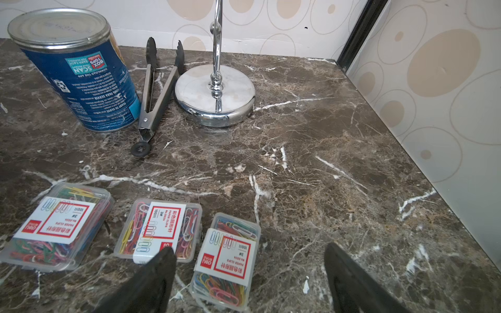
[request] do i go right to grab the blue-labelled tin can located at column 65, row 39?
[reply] no
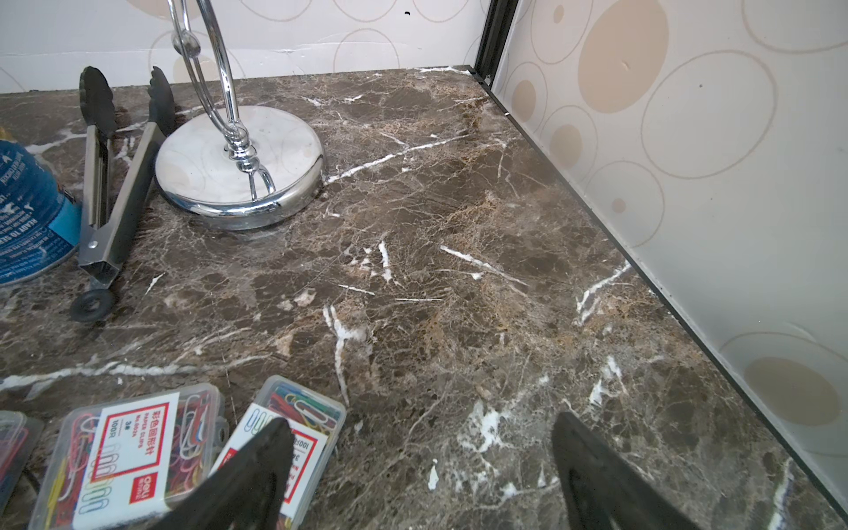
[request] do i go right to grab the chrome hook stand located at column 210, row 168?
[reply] no
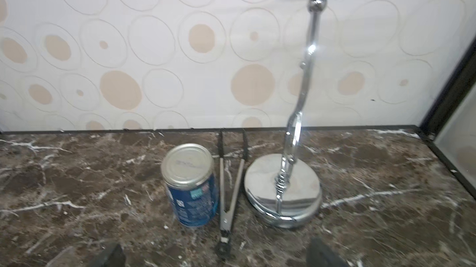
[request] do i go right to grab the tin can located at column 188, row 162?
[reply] no
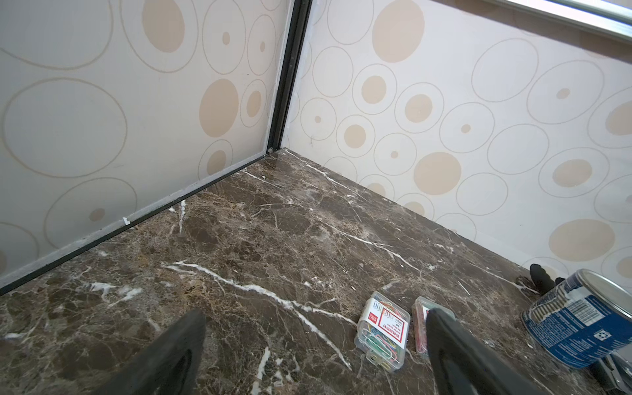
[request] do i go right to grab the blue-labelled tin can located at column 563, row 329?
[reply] yes
